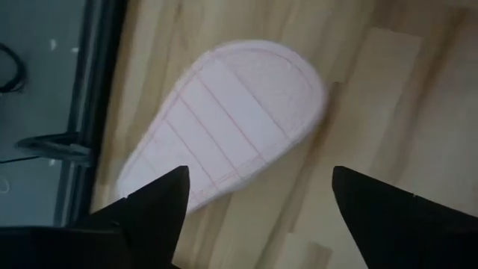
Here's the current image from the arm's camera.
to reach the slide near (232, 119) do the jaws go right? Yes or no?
no
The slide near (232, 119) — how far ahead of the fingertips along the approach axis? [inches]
3.2
